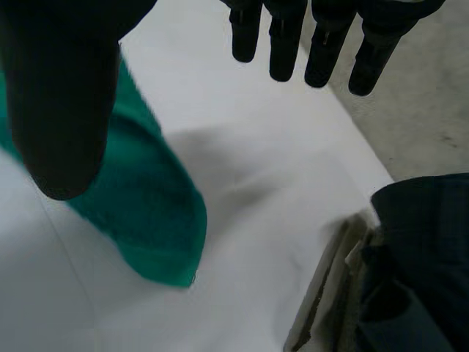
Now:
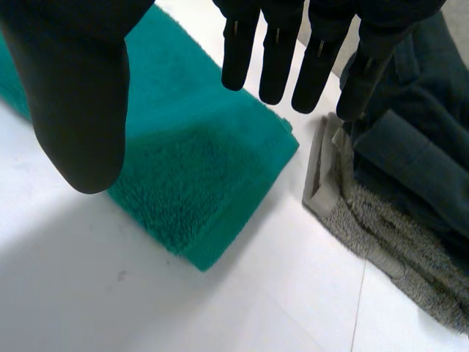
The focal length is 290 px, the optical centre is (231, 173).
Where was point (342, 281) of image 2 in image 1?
out of view
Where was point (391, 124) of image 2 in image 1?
[411, 325]
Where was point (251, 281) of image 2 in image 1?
out of view
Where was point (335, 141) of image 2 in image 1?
[349, 261]
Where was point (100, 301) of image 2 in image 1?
out of view
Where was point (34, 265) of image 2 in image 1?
out of view
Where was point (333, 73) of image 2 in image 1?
[373, 156]
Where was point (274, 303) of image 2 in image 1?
out of view
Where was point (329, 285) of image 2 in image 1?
out of view
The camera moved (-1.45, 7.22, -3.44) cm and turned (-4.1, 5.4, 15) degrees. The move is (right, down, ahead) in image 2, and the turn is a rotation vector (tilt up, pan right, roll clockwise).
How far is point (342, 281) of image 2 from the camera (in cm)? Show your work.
Match in image 1: out of view, so can't triangulate
Depth by eye ≈ 21.4 cm
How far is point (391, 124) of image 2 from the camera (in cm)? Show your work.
Match in image 1: (411, 325)
Lens distortion: small
With the camera's turn undone = (411, 325) rotated by (4.1, -5.4, -15) degrees = (398, 249)
Parallax in y = 249 - 124 = 125 px
Pixels from centre = 249 - 173 = 76 px
Depth = (focal length · move down - pixels from centre · move ahead) / parallax = (290 · 7.22 - 76 · (-3.44)) / 125 = (2093.8 - (-261.44)) / 125 = 2355.24 / 125 = 18.8 cm
